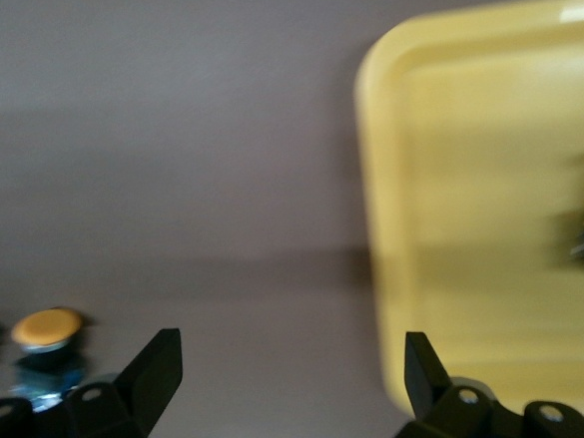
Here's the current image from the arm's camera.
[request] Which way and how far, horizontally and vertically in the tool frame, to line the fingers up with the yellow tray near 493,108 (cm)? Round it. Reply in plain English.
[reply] Aligning the claw with the yellow tray near 493,108 in gripper coordinates takes 12 cm to the right and 11 cm up.
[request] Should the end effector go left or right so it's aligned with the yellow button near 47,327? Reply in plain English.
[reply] Horizontally, the yellow button near 47,327 is offset from the gripper to the left.
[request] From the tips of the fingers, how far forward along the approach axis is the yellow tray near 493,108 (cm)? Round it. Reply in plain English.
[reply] The fingertips would draw level with the yellow tray near 493,108 after a forward move of 9 cm.
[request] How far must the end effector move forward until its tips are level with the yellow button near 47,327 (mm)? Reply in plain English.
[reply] Ignoring sideways offset, the yellow button near 47,327 is ahead of the fingertips along the gripper's pointing direction by 129 mm.
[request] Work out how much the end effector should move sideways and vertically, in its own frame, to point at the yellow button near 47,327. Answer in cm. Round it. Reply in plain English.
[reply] The in-plane displacement from the gripper axis to the yellow button near 47,327 amounts to 20 cm to the left and 5 cm down.
